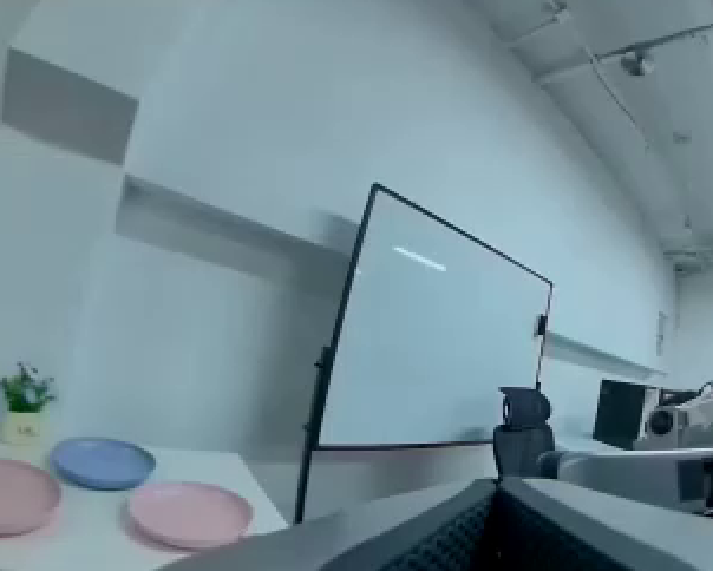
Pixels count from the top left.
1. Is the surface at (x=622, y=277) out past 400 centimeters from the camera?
no
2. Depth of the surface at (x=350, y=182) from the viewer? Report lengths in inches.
approximately 54.6 inches
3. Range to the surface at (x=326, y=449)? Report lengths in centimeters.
approximately 113.8 centimeters
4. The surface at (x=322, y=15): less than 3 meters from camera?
yes
